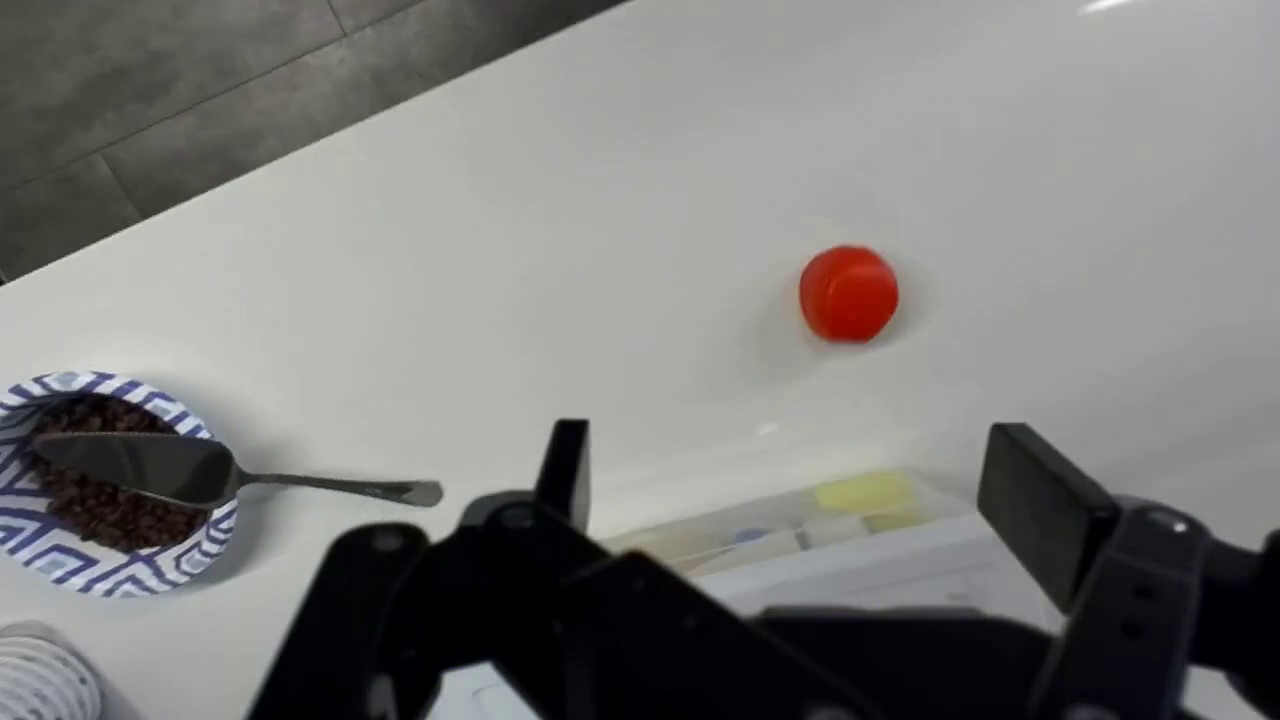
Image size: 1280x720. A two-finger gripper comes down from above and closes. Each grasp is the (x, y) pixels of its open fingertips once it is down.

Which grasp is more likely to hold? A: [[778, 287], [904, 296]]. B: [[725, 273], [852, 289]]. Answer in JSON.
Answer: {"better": "A", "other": "finger_hits_object"}

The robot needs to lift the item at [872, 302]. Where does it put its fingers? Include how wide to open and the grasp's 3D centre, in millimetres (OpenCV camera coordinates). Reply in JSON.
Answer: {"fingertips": [[798, 340], [884, 238]], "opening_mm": 78, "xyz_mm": [117, -44, 439]}

